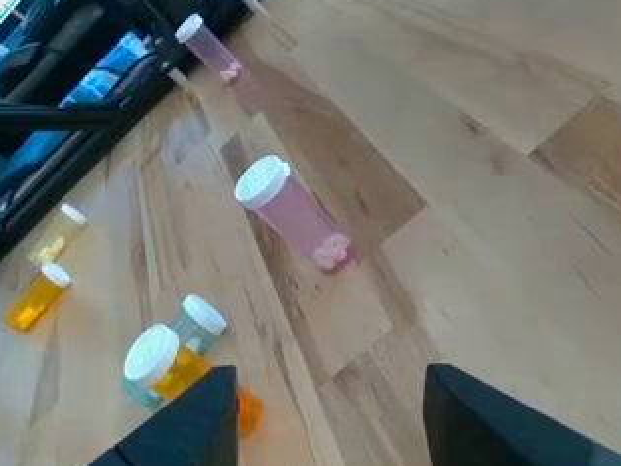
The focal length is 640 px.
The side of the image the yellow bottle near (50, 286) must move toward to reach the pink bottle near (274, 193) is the right.
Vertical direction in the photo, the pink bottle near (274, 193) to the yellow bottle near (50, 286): down.
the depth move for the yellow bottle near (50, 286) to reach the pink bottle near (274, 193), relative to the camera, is closer
